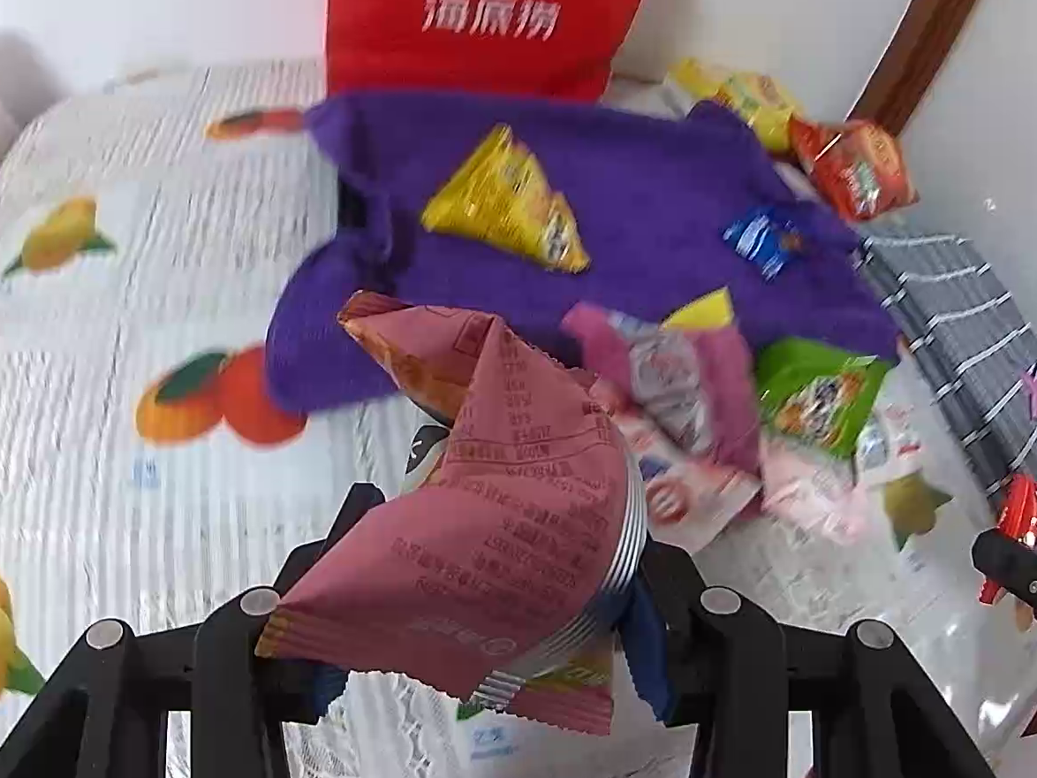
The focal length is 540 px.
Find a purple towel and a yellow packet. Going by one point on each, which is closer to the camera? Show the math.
Purple towel: at (631, 241), depth ≈ 32.5 cm
Yellow packet: at (507, 202), depth ≈ 27.1 cm
Compare the depths: 27.1 < 32.5
Closer to the camera: yellow packet
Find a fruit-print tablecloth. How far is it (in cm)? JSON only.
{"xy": [56, 436], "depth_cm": 19.0}
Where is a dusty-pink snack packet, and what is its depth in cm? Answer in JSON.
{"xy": [498, 507], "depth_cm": 7.7}
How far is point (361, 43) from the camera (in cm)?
32.8
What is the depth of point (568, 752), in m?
0.157
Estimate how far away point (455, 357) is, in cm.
10.1
